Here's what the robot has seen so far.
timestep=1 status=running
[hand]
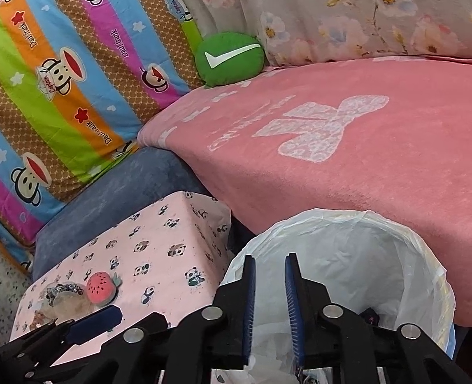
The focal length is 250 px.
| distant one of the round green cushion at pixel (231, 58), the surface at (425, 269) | the round green cushion at pixel (231, 58) |
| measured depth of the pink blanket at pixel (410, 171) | 27.7cm |
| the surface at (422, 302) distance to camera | 20.0cm |
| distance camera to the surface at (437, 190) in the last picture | 23.5cm |
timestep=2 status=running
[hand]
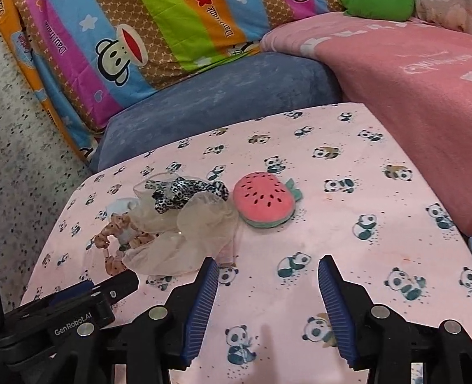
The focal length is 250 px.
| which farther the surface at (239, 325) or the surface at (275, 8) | the surface at (275, 8) |
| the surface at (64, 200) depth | 74.4cm |
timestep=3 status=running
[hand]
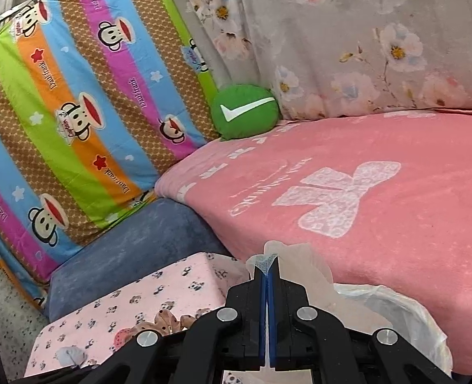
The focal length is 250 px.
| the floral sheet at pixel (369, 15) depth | 60.9cm |
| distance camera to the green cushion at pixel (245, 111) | 126.8cm |
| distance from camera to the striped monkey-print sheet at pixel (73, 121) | 91.7cm |
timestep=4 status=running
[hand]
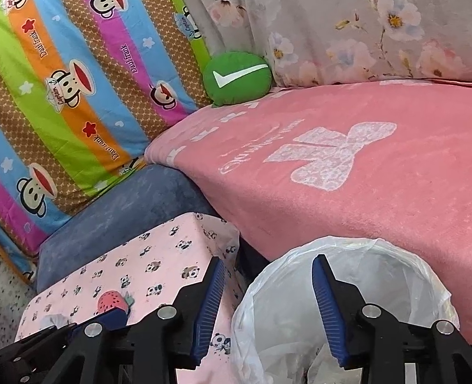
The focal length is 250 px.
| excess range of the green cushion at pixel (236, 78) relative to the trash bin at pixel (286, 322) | 85.6cm |
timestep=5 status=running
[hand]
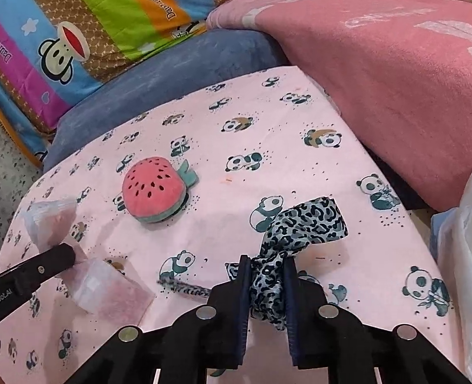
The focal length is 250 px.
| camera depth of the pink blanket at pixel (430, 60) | 21.7cm |
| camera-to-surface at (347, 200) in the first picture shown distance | 31.1cm |
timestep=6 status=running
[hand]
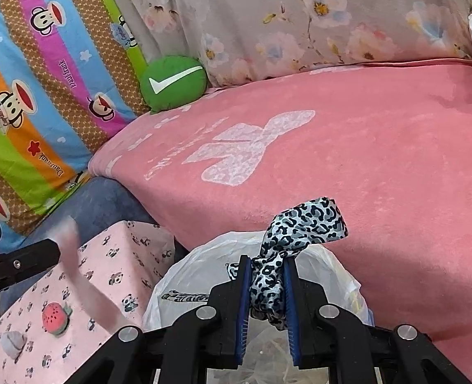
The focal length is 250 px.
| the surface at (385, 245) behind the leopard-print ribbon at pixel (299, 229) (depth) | 10.1cm |
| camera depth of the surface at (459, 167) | 23.4cm |
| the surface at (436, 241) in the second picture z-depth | 18.2cm |
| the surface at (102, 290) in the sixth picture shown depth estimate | 38.8cm |
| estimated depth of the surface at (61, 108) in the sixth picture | 92.2cm |
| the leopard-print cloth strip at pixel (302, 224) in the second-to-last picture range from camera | 12.1cm |
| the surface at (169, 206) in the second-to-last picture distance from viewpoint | 20.9cm |
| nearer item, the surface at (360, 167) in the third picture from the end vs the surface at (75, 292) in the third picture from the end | the surface at (360, 167) in the third picture from the end |
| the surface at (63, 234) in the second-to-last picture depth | 17.0cm |
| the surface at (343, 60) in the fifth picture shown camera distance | 37.8cm |
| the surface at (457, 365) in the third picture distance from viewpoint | 19.8cm |
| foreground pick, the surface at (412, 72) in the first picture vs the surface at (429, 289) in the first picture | the surface at (429, 289) in the first picture |
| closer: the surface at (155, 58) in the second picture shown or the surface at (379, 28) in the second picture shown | the surface at (379, 28) in the second picture shown |
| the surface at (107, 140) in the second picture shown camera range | 73.2cm |
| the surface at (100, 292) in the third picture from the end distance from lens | 46.4cm |
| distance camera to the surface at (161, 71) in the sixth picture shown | 119.3cm |
